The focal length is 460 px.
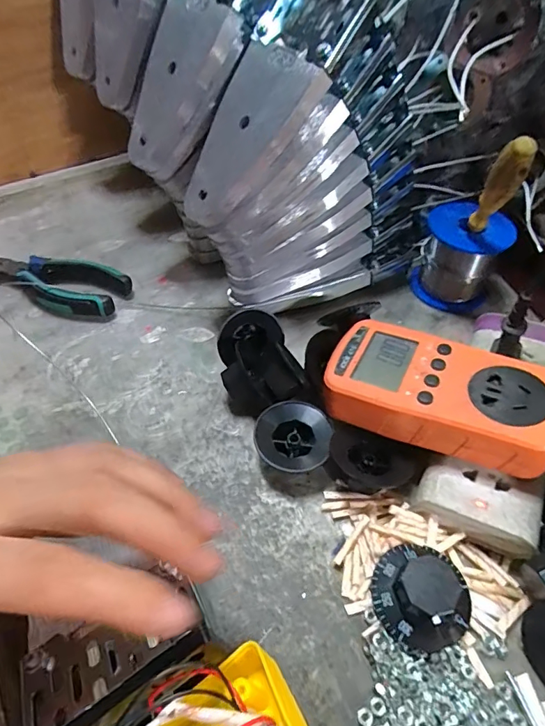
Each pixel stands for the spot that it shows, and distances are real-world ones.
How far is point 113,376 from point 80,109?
34.6cm

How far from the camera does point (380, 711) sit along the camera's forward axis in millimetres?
208

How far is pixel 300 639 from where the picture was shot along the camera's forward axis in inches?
9.00

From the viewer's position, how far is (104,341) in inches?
14.08

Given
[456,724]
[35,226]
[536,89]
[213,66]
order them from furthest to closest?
[35,226] > [536,89] > [213,66] > [456,724]

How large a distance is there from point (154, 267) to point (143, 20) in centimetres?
19.0

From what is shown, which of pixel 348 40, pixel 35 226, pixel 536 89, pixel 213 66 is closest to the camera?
pixel 348 40

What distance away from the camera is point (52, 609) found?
13.3 centimetres

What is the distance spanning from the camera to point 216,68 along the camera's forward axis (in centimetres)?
31.1

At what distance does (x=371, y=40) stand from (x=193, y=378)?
244 millimetres

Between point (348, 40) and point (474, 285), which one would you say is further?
point (474, 285)

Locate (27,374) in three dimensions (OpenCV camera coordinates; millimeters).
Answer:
(-179, 8, 334)

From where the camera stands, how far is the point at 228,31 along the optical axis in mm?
299

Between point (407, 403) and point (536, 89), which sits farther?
point (536, 89)

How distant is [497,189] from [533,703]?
0.285 meters

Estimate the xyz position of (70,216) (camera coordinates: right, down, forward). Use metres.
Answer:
(-0.204, -0.149, 0.463)

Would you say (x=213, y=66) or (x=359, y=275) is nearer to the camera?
(x=213, y=66)

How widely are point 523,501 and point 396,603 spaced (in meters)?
0.087

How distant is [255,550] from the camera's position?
0.256 meters

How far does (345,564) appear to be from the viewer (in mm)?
247

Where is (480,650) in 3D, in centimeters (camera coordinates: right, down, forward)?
(10.2, 14.1, 22.5)

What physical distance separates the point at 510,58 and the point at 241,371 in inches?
10.90

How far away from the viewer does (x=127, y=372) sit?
337 mm
